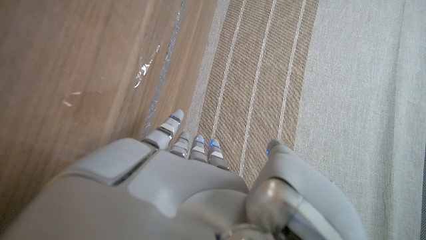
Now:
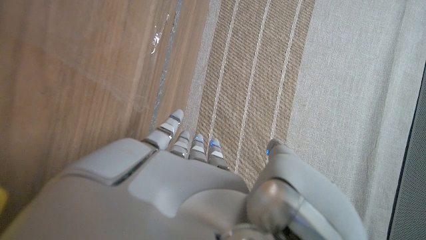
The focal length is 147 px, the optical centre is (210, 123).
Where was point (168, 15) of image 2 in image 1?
[159, 45]
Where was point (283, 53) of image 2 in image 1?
[284, 82]
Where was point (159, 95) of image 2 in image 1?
[147, 129]
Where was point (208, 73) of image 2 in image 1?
[206, 100]
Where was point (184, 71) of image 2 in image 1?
[180, 100]
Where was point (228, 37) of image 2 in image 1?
[227, 66]
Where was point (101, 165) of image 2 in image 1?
on the gripper
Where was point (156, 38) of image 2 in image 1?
[142, 70]
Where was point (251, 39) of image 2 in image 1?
[251, 68]
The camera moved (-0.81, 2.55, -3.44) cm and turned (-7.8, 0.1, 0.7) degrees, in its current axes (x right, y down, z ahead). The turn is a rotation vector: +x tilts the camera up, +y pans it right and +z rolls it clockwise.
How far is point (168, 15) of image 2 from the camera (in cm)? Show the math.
Same point in image 1: (159, 45)
Lens distortion: small, but non-square pixels can throw off triangulation
Depth by eye ~ 22.3 cm
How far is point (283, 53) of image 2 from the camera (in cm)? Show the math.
Same point in image 1: (284, 82)
Lens distortion: small, but non-square pixels can throw off triangulation
Depth by eye ~ 50.5 cm
